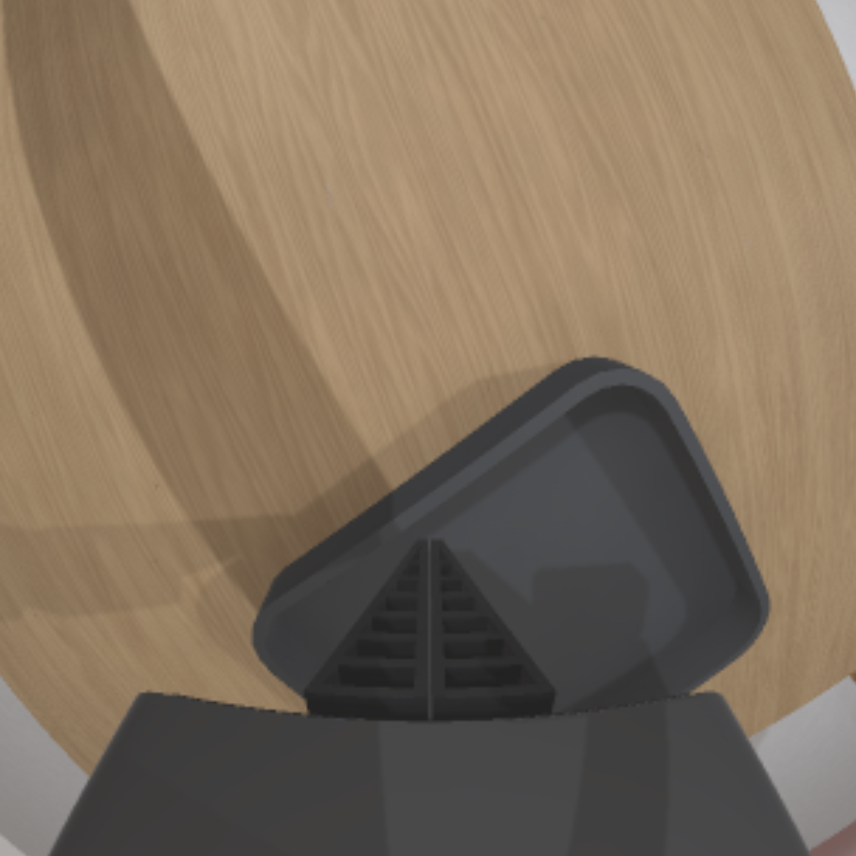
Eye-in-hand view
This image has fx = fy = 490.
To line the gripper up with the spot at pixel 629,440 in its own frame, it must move 2.3 centimetres up.
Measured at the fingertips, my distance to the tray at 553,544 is 7.8 centimetres.
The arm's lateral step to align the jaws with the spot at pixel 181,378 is 10.9 centimetres to the left.
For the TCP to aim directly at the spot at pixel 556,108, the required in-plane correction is 5.2 centimetres to the right and 16.5 centimetres up.
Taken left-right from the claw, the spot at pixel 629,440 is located 8.8 centimetres to the right.
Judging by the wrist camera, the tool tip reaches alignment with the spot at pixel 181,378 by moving up.
